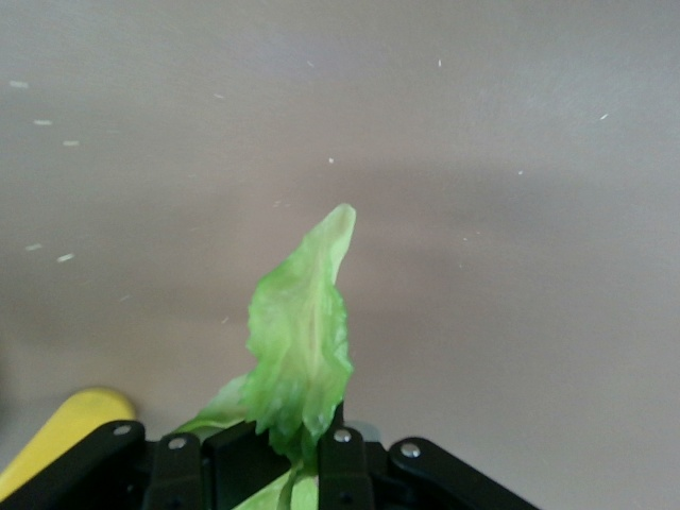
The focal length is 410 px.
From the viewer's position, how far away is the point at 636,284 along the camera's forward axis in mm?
268

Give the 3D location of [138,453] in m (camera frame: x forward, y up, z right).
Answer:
(0.107, -0.051, -0.054)

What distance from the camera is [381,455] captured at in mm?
115

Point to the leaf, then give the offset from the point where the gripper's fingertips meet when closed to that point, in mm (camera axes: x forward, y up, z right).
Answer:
[303, 341], offset (-25, 31, -3)

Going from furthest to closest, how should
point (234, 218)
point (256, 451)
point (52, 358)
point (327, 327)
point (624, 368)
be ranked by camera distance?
point (624, 368)
point (52, 358)
point (234, 218)
point (327, 327)
point (256, 451)

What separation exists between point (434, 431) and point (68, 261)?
0.272 meters

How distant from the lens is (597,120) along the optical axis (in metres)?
0.231

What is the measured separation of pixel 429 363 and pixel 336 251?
0.163m

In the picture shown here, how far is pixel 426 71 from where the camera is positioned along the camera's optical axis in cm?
21.9

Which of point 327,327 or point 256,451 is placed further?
point 327,327

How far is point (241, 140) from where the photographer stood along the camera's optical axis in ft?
0.745

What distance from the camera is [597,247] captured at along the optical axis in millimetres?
258

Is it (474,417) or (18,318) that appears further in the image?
(474,417)

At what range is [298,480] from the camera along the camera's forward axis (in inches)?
4.95

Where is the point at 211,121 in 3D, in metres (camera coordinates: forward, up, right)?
(0.223, 0.074, -0.071)

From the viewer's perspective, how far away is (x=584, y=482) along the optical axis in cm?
32.9

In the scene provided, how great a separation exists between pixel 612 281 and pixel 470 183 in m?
0.120

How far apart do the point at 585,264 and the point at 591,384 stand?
0.317 ft
